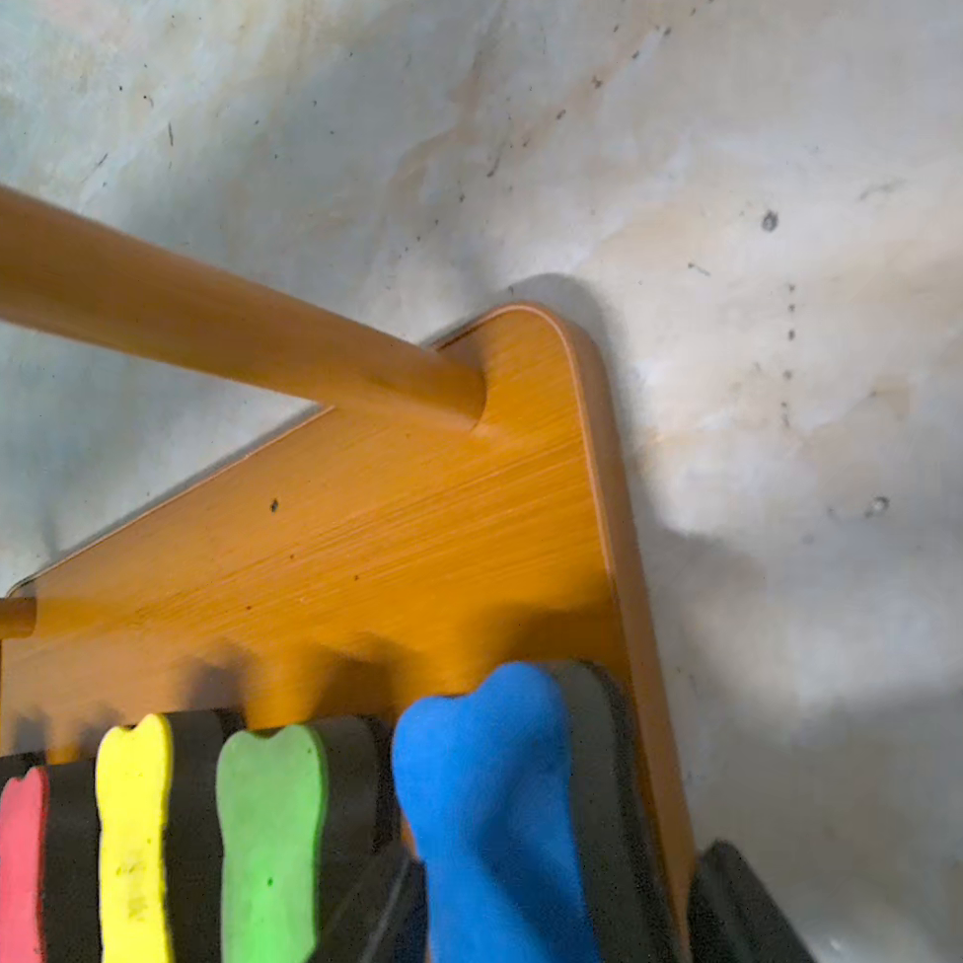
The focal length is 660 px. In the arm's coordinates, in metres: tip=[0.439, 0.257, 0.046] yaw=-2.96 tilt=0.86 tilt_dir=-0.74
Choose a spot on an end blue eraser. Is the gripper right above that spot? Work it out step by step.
End blue eraser: at (501, 826)
Where the gripper would land: (538, 878)
Gap right in the picture ≈ -0.006 m
Gap up in the picture ≈ 0.006 m
Picture right, in the arm's axes = (cos(yaw), sin(yaw)) = (cos(-2.96), sin(-2.96)) = (-0.984, -0.181)
Picture up, in the arm's axes = (-sin(yaw), cos(yaw)) = (0.181, -0.984)
Move = gap right × picture right + gap up × picture up = -0.006 × (-0.984, -0.181) + 0.006 × (0.181, -0.984) = (0.007, -0.005) m
New position = tip + move = (0.439, 0.257) + (0.007, -0.005) = (0.446, 0.252) m
Length of the move = √(0.007² + (-0.005)²) = 0.009 m
Lined up (within 0.02 m)? 0.009 < 0.02, so yes
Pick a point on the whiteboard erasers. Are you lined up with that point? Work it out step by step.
Whiteboard erasers: at (137, 878)
Where the gripper would land: (538, 878)
Gap right in the picture ≈ -0.123 m
Gap up in the picture ≈ -0.024 m
Picture right, in the arm's axes = (cos(yaw), sin(yaw)) = (cos(-2.96), sin(-2.96)) = (-0.984, -0.181)
Picture up, in the arm's axes = (-sin(yaw), cos(yaw)) = (0.181, -0.984)
Move = gap right × picture right + gap up × picture up = -0.123 × (-0.984, -0.181) + (-0.024) × (0.181, -0.984) = (0.117, 0.046) m
New position = tip + move = (0.439, 0.257) + (0.117, 0.046) = (0.556, 0.303) m
Length of the move = √(0.117² + 0.046²) = 0.126 m
Lined up (within 0.02 m)? 0.126 ≥ 0.02, so no
